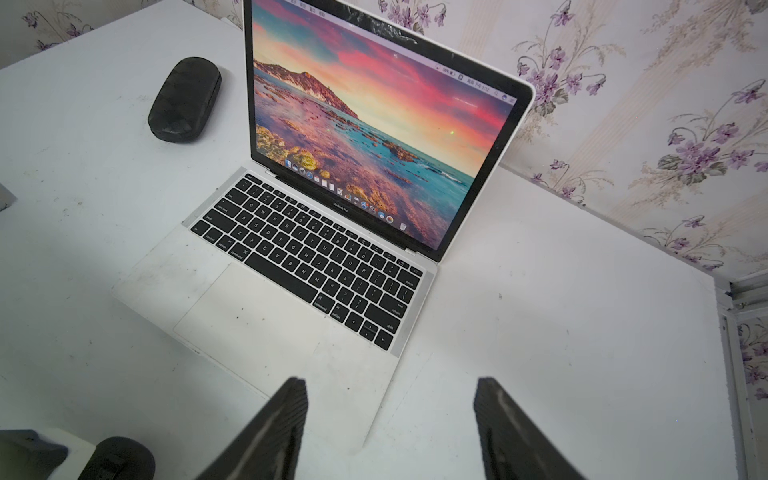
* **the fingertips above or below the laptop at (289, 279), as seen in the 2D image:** Below.
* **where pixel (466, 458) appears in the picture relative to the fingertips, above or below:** Below.
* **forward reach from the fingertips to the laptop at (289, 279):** 202 millimetres.
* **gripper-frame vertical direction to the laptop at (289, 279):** Down.
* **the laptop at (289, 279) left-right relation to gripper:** Left.
